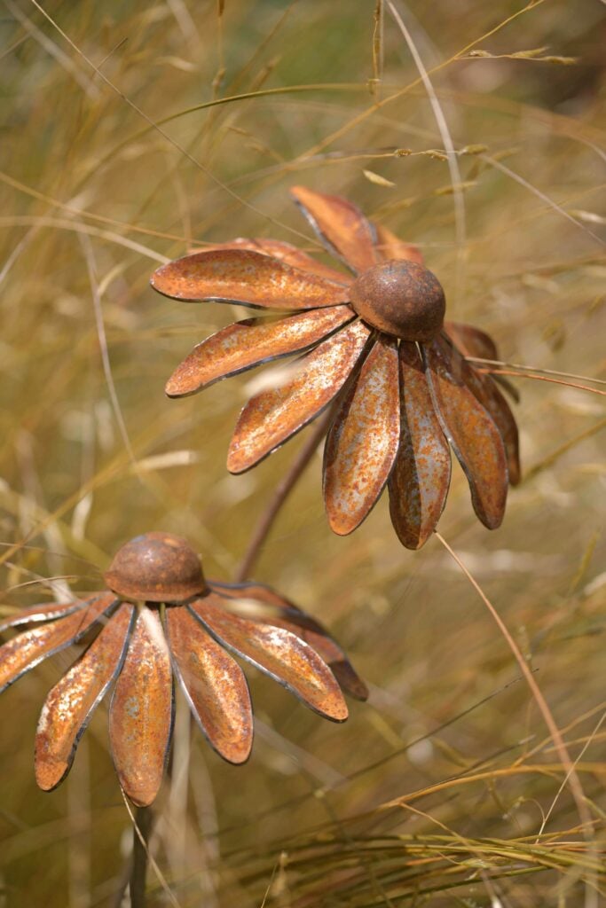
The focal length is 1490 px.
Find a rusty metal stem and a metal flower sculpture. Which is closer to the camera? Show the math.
Rusty metal stem: pixel (280, 497), depth: about 57.5 cm
Metal flower sculpture: pixel (356, 369), depth: about 50.9 cm
Compare the depths: 50.9 < 57.5
Closer: metal flower sculpture
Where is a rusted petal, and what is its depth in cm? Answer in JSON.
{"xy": [417, 457], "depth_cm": 49.5}
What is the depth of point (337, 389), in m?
0.495
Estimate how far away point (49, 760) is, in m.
0.476
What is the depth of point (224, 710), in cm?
48.7
